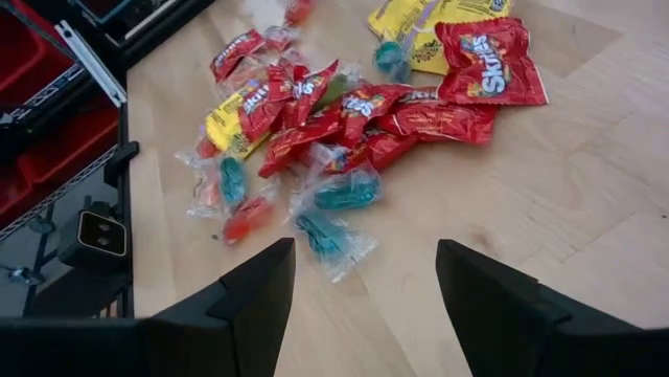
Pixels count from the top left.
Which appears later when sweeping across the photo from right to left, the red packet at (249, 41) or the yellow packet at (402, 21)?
the red packet
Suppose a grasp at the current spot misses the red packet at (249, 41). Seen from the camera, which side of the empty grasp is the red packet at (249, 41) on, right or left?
left
